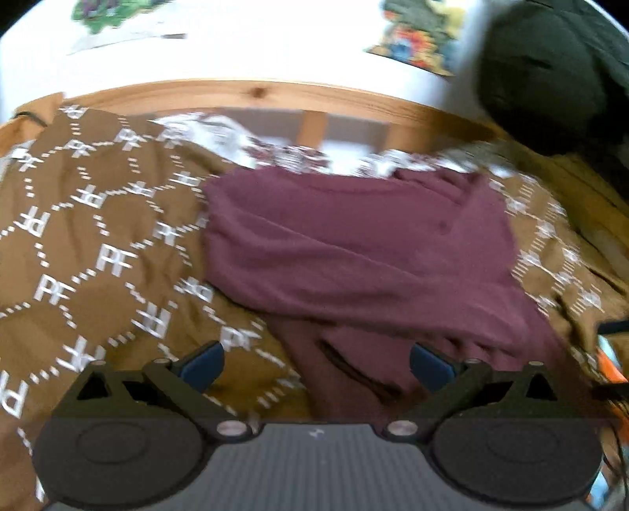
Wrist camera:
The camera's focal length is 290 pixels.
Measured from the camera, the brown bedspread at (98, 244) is 203 mm away.
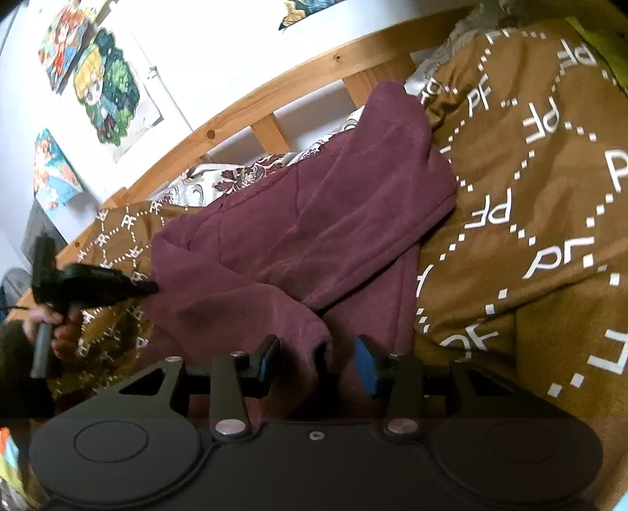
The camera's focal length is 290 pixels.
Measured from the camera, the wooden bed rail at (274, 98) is 438 mm away.
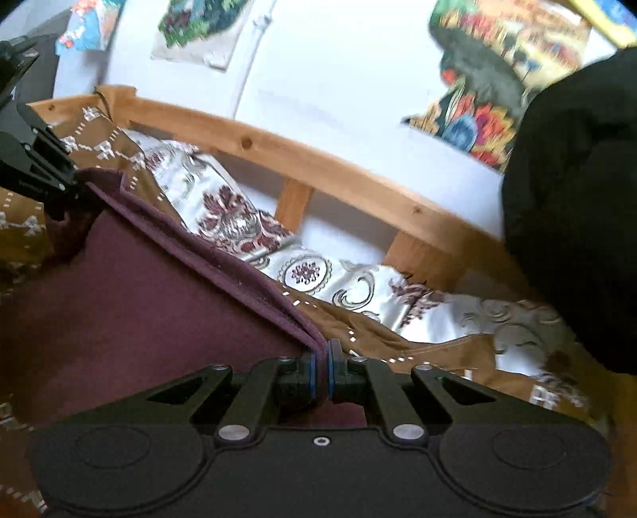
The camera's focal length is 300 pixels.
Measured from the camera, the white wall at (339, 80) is 408 mm away.
